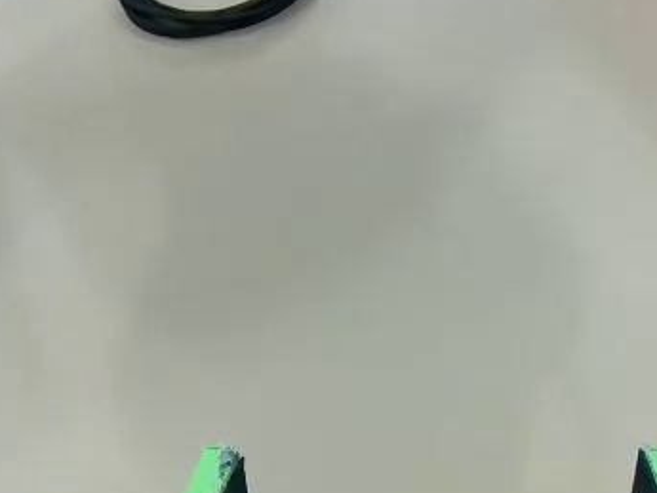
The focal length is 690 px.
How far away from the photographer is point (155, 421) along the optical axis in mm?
330

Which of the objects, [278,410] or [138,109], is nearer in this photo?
[278,410]

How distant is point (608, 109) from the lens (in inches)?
15.75

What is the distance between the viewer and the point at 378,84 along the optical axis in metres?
0.421

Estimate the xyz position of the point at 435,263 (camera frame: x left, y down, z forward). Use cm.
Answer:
(-5.6, 0.9, 35.8)

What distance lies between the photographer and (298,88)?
42.4 centimetres

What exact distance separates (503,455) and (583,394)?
0.052m

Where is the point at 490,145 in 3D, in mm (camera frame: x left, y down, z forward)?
(-93, -60, 393)

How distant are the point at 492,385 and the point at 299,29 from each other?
26.7cm

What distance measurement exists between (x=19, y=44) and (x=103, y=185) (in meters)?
0.169

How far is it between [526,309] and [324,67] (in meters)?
0.201

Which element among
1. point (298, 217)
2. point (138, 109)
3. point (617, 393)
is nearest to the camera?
point (617, 393)

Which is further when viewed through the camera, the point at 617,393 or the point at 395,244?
the point at 395,244

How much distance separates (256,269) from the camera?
0.366 meters

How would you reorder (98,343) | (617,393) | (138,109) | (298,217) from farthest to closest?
(138,109) → (298,217) → (98,343) → (617,393)

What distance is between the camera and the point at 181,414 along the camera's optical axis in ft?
1.085

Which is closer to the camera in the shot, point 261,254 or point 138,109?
point 261,254

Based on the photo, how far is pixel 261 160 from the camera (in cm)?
39.9

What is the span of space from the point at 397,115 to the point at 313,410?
0.603 ft

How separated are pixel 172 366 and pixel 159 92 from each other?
0.612ft

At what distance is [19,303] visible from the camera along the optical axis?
14.52 inches

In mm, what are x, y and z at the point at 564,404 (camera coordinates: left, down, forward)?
(-114, 77, 316)

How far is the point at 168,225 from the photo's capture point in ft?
1.260
